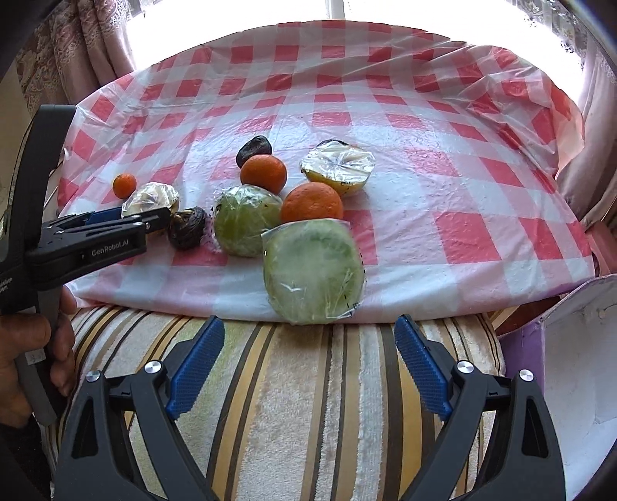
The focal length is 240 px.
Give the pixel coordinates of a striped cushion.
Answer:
[309,405]

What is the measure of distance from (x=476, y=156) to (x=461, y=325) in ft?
0.77

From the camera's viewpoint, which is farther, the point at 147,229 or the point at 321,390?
the point at 147,229

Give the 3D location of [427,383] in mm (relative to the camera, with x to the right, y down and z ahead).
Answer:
(44, 48, 71)

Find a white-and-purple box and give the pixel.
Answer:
(579, 347)

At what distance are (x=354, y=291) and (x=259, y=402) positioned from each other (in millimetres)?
79

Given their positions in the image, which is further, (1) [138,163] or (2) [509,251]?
(1) [138,163]

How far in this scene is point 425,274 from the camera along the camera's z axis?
0.15 meters

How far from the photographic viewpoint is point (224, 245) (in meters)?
0.17

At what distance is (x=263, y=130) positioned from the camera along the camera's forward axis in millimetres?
298

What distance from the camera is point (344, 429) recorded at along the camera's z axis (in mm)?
92

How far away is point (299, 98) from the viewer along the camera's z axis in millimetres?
373

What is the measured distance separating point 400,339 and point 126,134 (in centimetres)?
62.0

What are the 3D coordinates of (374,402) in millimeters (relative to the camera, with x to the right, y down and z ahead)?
(33, 76, 103)

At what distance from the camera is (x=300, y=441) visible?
0.285 feet

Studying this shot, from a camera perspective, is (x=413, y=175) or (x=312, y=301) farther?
(x=413, y=175)

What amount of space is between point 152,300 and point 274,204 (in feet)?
0.41

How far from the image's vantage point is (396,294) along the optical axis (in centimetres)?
14.7

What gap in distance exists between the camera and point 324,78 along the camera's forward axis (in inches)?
16.58
